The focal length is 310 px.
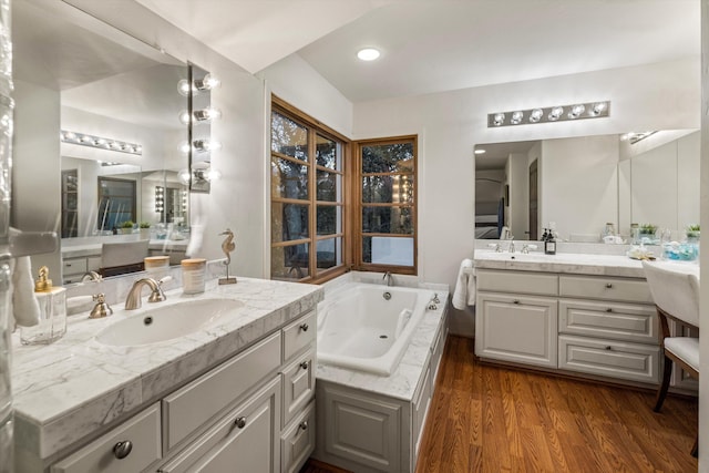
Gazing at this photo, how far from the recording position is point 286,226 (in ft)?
8.28

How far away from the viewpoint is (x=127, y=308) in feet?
3.93

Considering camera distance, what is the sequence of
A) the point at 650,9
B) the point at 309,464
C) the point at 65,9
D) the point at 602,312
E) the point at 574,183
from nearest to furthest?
1. the point at 65,9
2. the point at 309,464
3. the point at 650,9
4. the point at 602,312
5. the point at 574,183

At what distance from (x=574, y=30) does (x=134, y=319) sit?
3008mm

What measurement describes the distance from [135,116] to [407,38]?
1.82 metres

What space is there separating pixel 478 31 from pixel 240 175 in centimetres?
186

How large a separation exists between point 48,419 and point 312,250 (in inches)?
90.3

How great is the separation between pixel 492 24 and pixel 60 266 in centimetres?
264

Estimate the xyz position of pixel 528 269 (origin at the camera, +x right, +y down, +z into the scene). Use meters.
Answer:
(1.37, 0.26, 2.46)

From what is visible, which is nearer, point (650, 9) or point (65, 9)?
point (65, 9)

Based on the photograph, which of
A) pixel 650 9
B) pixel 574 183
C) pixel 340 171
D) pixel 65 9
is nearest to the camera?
pixel 65 9

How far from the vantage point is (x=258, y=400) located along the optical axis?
1.17 meters

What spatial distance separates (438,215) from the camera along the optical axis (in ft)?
10.6

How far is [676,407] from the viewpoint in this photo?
2031mm

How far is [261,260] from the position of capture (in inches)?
82.7

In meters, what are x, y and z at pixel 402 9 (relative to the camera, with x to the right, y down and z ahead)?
(0.30, -1.39, 1.92)

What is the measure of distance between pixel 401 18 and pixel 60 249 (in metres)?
2.17

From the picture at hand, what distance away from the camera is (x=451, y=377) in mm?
2441

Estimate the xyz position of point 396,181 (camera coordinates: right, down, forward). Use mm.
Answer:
(457, -609, 3453)

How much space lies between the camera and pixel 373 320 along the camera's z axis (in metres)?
3.07

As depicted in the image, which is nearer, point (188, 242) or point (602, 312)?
point (188, 242)

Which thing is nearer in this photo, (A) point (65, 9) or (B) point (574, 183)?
(A) point (65, 9)

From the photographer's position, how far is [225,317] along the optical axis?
1.31 meters
